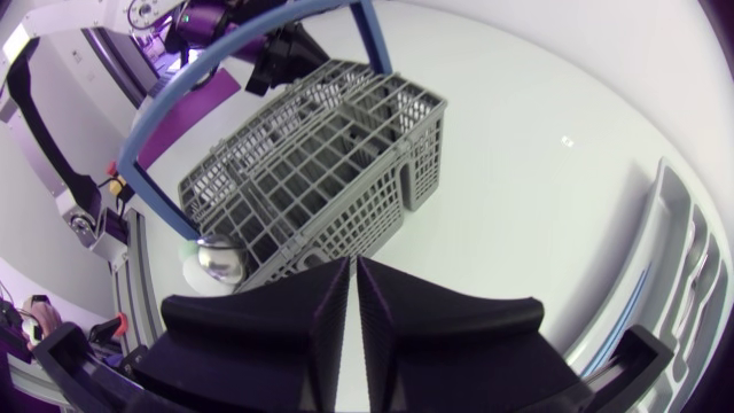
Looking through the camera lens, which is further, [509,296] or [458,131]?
[458,131]

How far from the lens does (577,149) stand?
26.5cm

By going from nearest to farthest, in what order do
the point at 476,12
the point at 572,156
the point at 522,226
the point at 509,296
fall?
the point at 509,296
the point at 522,226
the point at 572,156
the point at 476,12

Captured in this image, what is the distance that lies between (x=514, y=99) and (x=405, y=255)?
302 mm

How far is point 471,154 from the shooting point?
0.302m

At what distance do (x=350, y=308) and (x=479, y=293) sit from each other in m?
0.126

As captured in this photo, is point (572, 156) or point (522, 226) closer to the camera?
point (522, 226)

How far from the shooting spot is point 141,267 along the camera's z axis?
0.302 metres

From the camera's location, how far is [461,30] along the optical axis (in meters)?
0.488

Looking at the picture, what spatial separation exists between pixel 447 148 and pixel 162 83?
1.103 m

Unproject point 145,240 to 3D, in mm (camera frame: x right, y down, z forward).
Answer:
(-383, 85, 353)

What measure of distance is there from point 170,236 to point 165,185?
0.458ft

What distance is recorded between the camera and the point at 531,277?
0.208m

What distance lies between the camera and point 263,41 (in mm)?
223

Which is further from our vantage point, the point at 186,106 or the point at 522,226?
the point at 186,106

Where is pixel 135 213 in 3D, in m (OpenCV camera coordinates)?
(-0.419, 0.039, 0.364)

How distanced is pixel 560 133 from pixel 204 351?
42.4 cm

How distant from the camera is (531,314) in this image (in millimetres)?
37

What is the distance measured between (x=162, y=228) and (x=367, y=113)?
39.9cm

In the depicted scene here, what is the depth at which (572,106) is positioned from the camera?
306 mm

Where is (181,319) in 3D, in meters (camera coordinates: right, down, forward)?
(-0.032, 0.023, 0.036)

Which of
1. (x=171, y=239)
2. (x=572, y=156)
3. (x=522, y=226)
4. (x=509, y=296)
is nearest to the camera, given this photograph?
(x=509, y=296)

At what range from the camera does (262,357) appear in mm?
36
